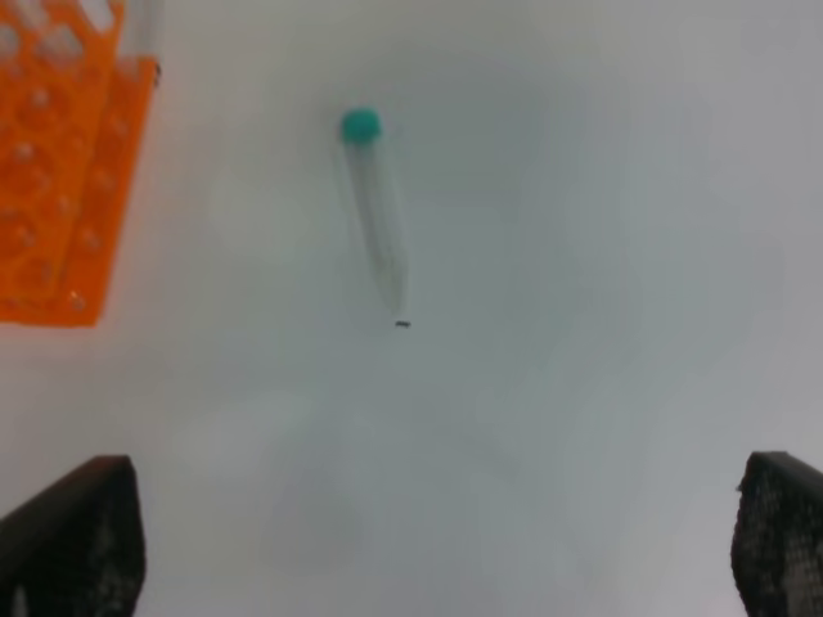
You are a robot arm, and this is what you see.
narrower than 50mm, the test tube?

yep

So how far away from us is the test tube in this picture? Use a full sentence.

From the lens, the test tube is about 421mm away.

